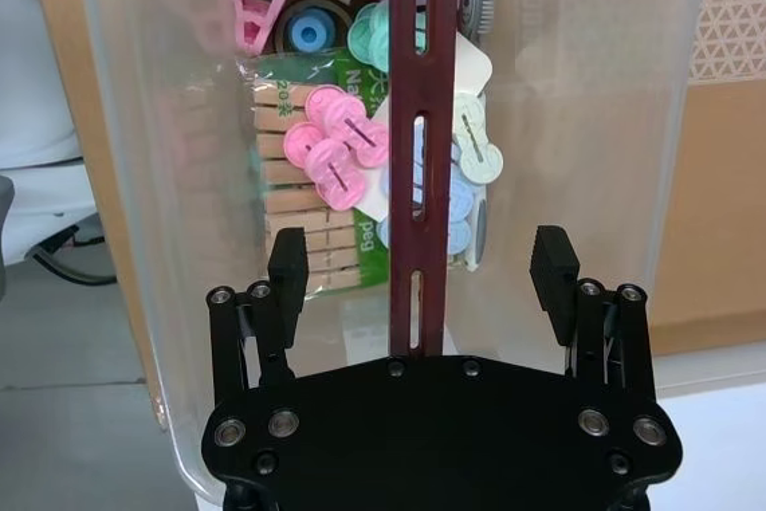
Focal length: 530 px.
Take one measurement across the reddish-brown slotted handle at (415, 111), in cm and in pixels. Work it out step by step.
Physical size ≈ 1.8 cm
Edge pixels: (391, 111), (451, 111)
Apparent size = 451 - 391 = 60 px
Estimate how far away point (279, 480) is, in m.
0.10
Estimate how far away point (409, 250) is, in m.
0.16
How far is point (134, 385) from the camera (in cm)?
95.7
